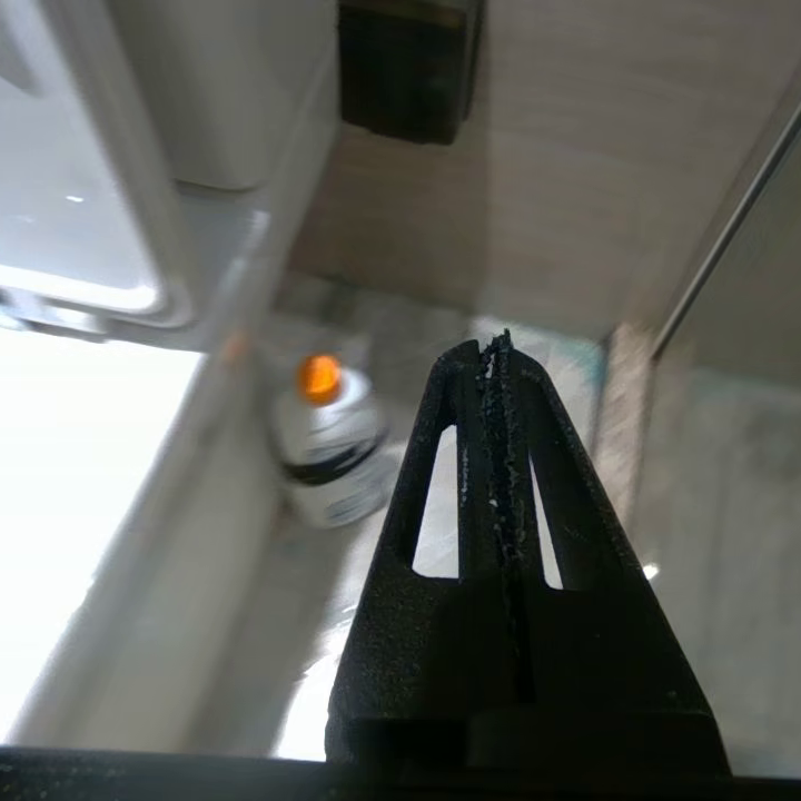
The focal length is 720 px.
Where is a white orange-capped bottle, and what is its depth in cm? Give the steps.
Location: (330, 432)
Edges: (277, 455), (384, 423)
Size in pixels = √((384 − 277)² + (455 − 423)²) = 112 px
True size ≈ 9.1 cm
Depth = focal length × true size ÷ size in pixels = 720 × 9.1 ÷ 112 = 58.5 cm
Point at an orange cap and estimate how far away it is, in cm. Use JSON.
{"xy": [320, 365], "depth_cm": 51.3}
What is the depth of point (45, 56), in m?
0.216
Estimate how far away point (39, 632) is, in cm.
29.3
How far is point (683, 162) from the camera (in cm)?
56.0
